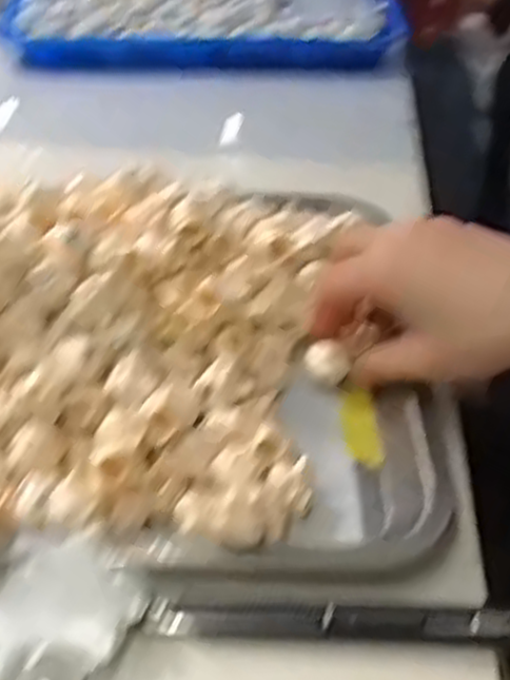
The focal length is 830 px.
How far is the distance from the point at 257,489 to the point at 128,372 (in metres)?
0.070

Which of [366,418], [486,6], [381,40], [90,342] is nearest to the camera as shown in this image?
[90,342]

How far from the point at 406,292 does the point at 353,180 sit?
250 millimetres

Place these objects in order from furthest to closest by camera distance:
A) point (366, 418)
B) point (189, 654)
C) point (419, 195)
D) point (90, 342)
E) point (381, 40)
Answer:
1. point (381, 40)
2. point (419, 195)
3. point (366, 418)
4. point (90, 342)
5. point (189, 654)

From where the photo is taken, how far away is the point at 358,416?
386mm

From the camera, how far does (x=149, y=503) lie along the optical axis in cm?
32.9

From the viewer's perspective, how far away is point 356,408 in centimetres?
39.0

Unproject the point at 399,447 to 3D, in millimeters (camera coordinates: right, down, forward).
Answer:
(64, 48, 372)

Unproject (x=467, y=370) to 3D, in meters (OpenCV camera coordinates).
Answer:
(0.089, 0.013, 0.353)

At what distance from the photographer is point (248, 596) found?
30.8 centimetres

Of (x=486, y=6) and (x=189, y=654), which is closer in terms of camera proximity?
(x=189, y=654)

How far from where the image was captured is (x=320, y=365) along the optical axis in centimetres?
39.5

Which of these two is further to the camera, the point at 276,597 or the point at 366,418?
the point at 366,418

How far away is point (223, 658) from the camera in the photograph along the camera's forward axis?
296 mm

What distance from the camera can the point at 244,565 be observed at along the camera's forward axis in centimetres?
31.3

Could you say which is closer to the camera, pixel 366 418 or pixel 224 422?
pixel 224 422

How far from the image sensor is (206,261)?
39.9 centimetres

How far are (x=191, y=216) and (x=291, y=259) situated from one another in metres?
0.061

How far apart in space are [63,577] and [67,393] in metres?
0.076

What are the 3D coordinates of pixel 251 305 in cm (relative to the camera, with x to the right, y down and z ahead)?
(-0.2, -1.6, 39.4)

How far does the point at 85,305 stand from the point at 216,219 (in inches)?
4.79

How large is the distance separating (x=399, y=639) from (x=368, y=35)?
1.698 ft

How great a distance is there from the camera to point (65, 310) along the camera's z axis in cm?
34.4
